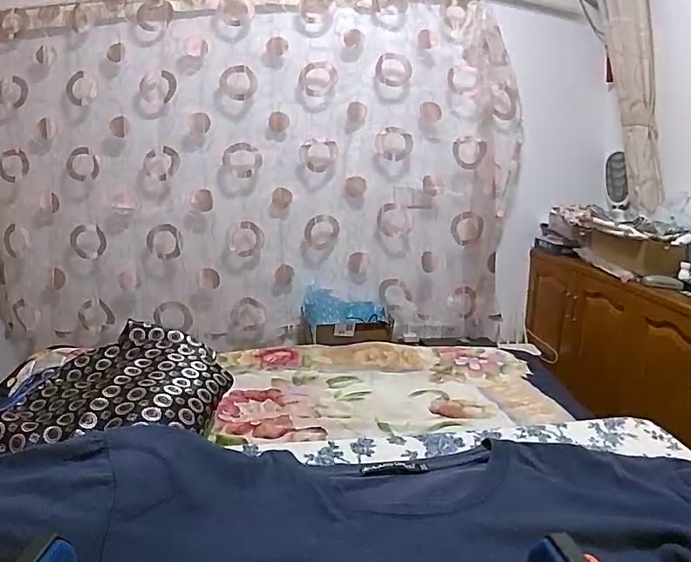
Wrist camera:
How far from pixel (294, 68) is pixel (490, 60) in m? About 0.82 m.
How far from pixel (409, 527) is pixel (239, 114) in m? About 1.91 m.
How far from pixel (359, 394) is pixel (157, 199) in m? About 1.22 m.
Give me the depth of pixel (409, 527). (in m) About 0.36 m.
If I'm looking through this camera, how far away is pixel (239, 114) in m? About 2.02 m.
